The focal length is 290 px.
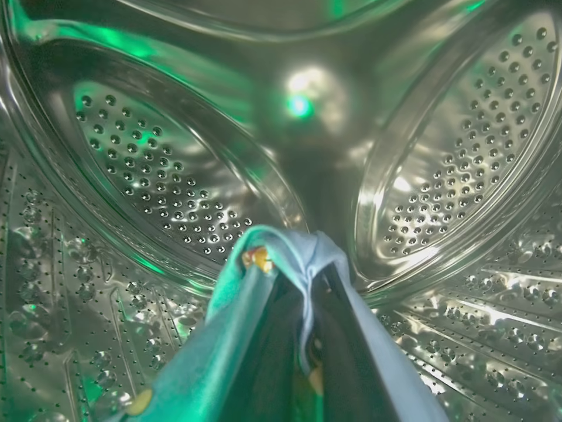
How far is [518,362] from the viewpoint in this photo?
204mm

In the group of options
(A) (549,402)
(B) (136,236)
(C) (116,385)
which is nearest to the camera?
(A) (549,402)

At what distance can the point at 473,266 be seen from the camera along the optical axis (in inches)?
10.90

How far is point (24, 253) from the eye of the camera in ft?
0.756

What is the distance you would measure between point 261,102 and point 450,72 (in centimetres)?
16.6

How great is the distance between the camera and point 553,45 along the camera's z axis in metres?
0.195

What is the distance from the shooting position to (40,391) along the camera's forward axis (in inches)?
7.81

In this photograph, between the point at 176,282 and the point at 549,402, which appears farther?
the point at 176,282

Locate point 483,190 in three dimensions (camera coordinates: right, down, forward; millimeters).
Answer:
(202, -20, 264)

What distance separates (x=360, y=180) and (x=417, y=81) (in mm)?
103

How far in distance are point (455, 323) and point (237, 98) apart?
0.291m

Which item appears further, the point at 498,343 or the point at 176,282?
the point at 176,282

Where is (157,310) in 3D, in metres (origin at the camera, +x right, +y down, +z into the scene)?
(-0.119, 0.096, 0.292)

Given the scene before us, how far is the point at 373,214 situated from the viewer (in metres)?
0.299

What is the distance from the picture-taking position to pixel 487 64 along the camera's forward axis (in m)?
0.218

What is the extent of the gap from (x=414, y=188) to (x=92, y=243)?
31.5 centimetres

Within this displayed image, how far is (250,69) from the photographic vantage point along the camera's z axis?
0.233m

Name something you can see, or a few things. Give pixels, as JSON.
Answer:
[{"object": "clothes", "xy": [216, 351]}, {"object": "steel drum", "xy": [468, 146]}]
